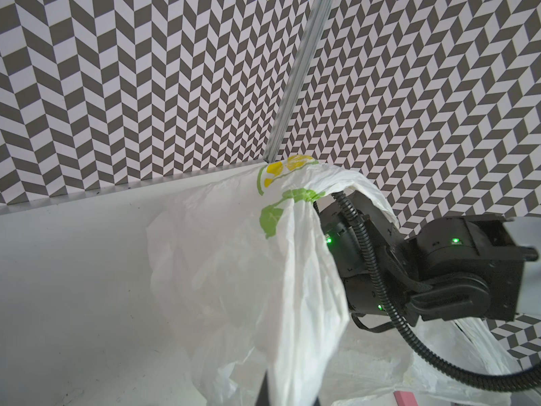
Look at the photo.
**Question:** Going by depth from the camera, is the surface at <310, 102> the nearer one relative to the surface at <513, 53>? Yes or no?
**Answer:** No.

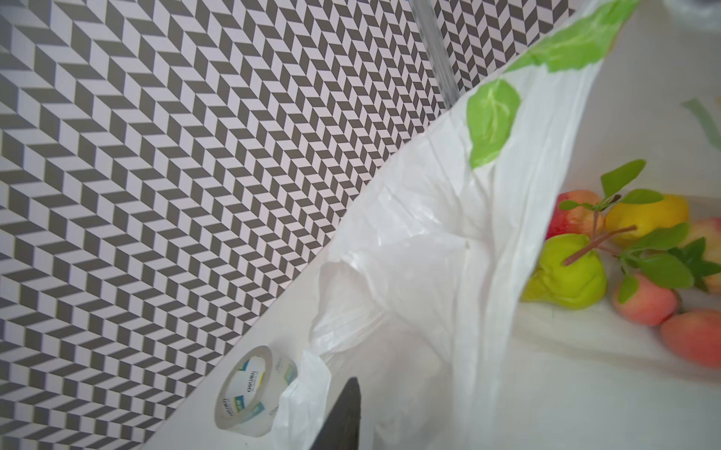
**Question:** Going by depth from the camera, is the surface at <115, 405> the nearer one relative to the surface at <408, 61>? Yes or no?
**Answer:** Yes.

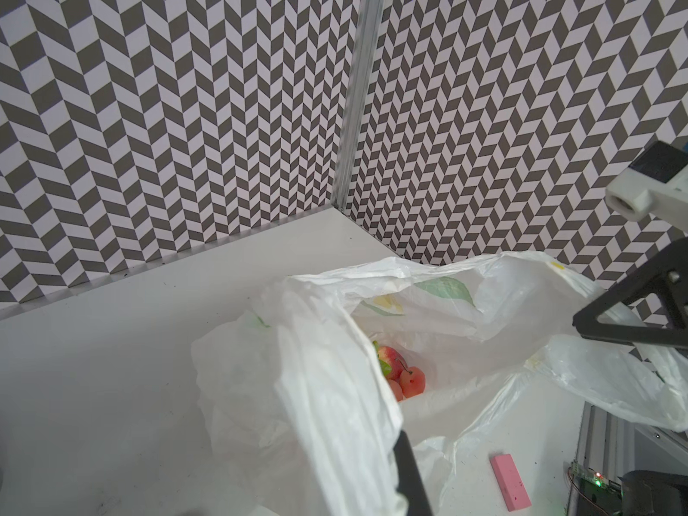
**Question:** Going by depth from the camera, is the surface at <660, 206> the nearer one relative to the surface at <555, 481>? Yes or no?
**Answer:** Yes.

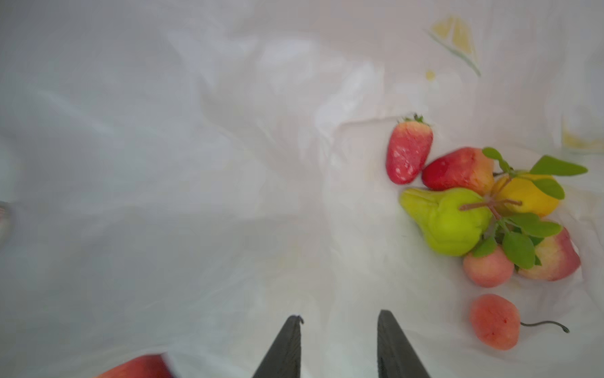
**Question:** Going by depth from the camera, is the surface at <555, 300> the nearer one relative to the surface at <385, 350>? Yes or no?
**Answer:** No.

